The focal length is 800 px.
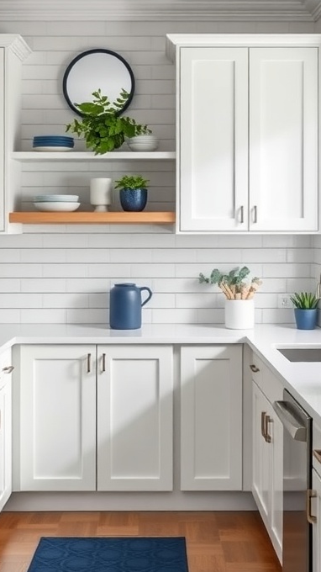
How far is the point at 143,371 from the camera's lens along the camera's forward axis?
4.00 m

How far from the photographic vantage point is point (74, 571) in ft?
11.0

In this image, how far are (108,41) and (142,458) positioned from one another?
7.52ft

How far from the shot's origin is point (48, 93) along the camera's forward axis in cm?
449

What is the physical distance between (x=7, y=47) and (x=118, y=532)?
249 centimetres

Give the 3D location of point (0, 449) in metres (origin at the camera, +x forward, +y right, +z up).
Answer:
(3.71, -0.74, -0.75)

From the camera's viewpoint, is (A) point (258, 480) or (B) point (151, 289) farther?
(B) point (151, 289)

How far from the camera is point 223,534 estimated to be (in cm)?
379

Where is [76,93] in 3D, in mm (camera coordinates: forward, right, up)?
(4447, -471, 1082)

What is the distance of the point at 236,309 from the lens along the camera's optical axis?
14.0ft

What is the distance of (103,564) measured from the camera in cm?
343

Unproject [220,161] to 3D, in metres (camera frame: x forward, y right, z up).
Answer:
(4.16, 0.32, 0.65)

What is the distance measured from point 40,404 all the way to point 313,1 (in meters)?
2.56

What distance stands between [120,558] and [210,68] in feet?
7.99

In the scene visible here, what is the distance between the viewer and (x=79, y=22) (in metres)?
4.44

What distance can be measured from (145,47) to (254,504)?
2551mm

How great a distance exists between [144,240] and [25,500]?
1531mm

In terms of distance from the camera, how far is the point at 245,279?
178 inches

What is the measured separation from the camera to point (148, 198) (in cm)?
451
